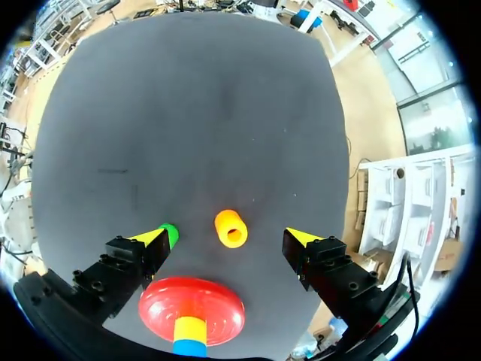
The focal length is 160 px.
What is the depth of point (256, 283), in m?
0.192
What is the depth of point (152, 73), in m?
0.185
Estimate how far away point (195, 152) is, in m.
0.190
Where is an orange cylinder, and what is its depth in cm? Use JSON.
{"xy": [231, 228], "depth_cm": 14.1}
